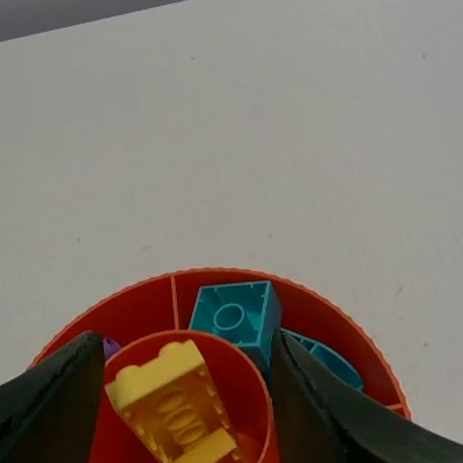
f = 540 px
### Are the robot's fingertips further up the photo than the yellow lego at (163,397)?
yes

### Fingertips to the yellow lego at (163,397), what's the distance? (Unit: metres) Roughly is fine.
0.03 m

